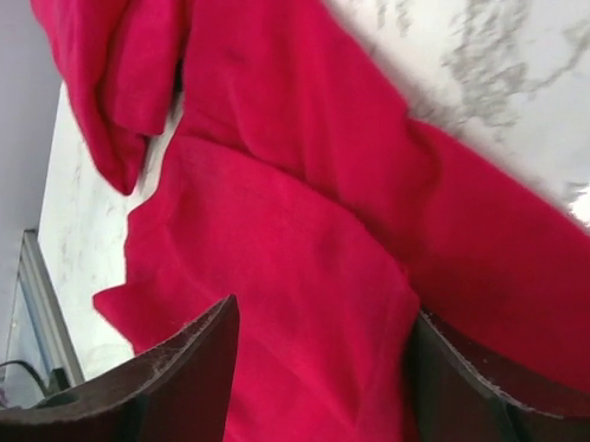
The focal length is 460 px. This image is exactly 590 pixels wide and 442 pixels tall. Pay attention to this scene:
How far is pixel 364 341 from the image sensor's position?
0.15m

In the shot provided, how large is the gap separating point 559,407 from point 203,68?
197mm

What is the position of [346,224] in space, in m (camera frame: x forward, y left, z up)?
(0.160, -0.018, -0.001)

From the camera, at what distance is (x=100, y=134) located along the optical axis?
0.992 feet

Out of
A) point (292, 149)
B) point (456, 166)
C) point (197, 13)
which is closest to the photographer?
point (456, 166)

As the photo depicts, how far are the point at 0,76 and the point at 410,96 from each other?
499 mm

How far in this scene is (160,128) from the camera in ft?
0.96

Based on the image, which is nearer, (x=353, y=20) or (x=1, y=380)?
(x=353, y=20)

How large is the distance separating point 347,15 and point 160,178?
0.16 meters

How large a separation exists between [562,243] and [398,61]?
86mm

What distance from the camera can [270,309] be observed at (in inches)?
7.58

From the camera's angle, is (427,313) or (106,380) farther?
(427,313)

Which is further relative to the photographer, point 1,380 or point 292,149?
point 1,380

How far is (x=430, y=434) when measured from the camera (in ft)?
0.35

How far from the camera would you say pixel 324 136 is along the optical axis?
175 mm

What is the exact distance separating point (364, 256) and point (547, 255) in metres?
0.06

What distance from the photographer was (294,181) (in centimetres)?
18.1

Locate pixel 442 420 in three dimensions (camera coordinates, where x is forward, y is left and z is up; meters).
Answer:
(0.096, -0.032, -0.043)

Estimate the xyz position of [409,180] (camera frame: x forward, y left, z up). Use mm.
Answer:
(148, -37, 13)

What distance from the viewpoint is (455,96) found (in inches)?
5.84

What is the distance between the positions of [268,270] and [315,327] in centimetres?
3.5

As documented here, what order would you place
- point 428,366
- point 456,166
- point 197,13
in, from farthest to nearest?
point 197,13 > point 456,166 > point 428,366

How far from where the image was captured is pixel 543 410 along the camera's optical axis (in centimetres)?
5.9
